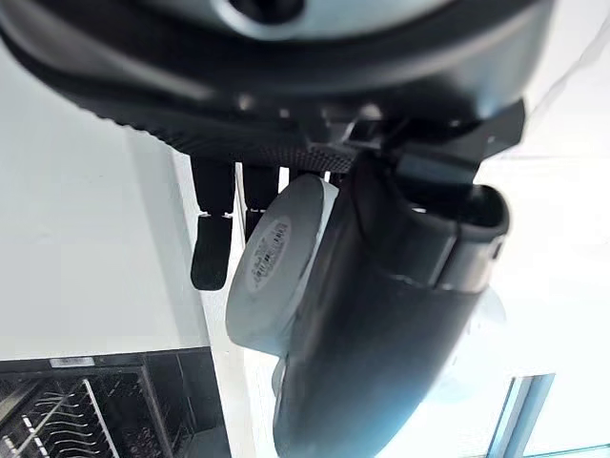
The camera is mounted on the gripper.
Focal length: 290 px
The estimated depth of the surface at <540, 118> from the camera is 44 cm.
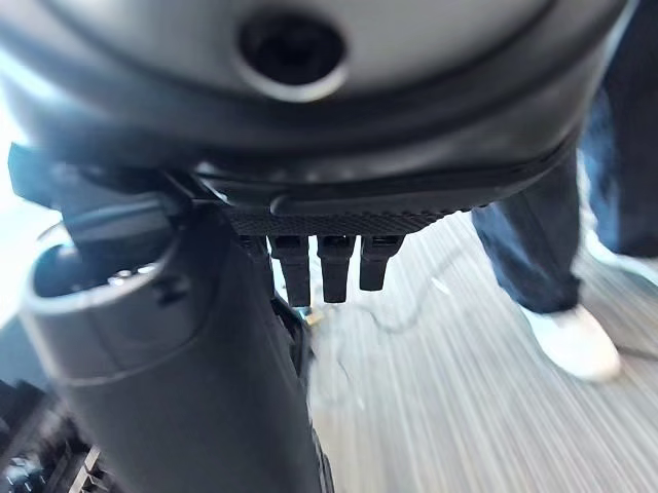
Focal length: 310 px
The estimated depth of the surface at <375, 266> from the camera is 16 cm.
